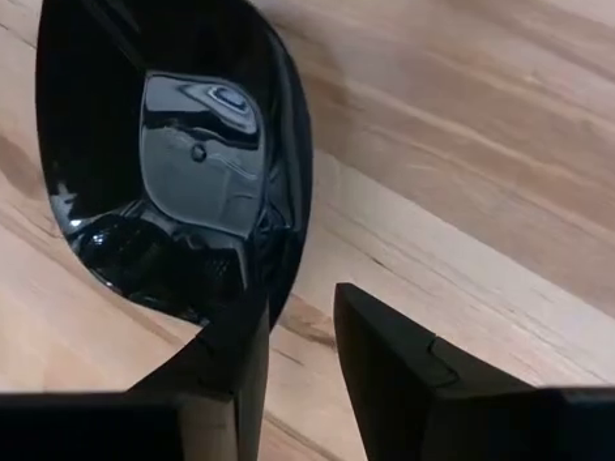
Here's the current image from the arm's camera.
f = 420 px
What distance along the pointing axis separates the jaws from the glossy rounded plate @ (167,161)?
Answer: about 0.032 m
aligned with the glossy rounded plate @ (167,161) within 0.02 m? Return a boolean.
Answer: false
